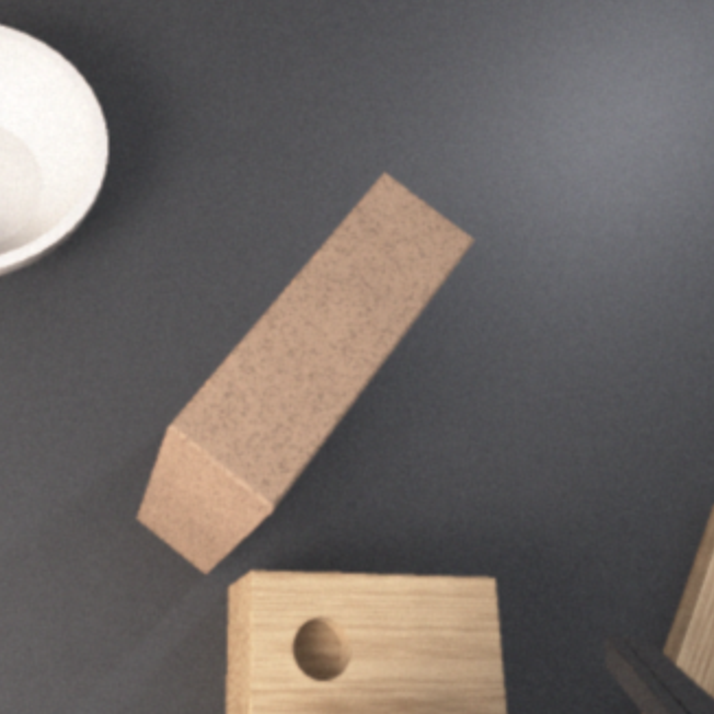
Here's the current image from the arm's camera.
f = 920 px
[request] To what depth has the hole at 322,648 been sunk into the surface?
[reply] 11mm
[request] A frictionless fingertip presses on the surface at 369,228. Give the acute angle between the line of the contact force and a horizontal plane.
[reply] 90 deg
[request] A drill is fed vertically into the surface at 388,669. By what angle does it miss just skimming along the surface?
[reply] 90 deg
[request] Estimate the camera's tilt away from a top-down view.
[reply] 26 deg
